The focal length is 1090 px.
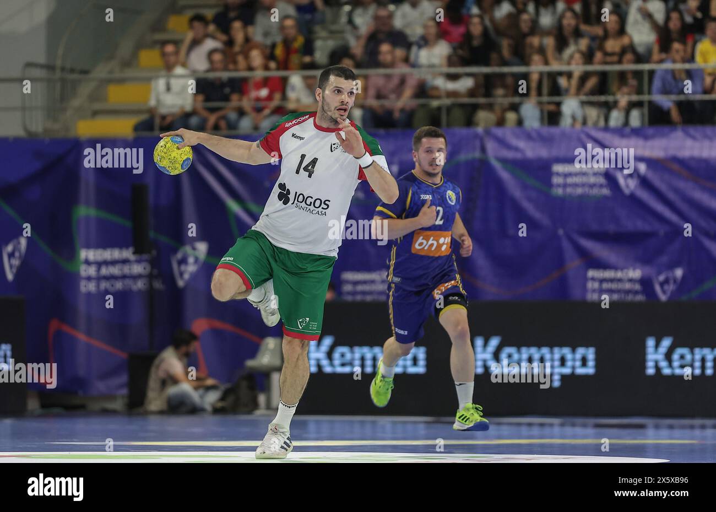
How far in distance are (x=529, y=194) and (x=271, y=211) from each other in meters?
6.91

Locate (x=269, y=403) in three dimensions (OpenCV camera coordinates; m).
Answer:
(-1.14, 1.90, 14.04)

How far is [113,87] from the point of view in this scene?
59.0ft

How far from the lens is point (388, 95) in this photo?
15.2 meters

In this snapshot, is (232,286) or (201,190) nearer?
(232,286)

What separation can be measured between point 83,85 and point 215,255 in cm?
459

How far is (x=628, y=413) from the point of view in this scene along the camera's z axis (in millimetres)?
12648

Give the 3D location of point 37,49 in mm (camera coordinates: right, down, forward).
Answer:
(-4900, -3154, 16688)

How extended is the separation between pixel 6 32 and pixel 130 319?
16.4 feet

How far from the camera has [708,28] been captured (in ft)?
50.0

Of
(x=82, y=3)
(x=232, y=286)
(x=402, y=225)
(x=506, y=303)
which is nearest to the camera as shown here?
(x=232, y=286)

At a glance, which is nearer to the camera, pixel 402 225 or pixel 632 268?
pixel 402 225

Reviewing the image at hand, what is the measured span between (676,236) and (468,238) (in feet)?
17.7

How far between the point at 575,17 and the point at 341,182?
915 cm

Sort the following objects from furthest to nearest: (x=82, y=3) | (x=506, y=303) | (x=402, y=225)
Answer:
(x=82, y=3) > (x=506, y=303) > (x=402, y=225)

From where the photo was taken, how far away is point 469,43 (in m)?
16.0

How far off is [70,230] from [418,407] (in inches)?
218

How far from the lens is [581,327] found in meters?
12.9

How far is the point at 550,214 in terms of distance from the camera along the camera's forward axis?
14328mm

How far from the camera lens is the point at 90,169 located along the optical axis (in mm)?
14938

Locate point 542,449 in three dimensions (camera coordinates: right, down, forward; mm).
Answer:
(1527, 1607, 9055)

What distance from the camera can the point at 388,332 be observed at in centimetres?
1303

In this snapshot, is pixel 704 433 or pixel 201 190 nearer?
pixel 704 433
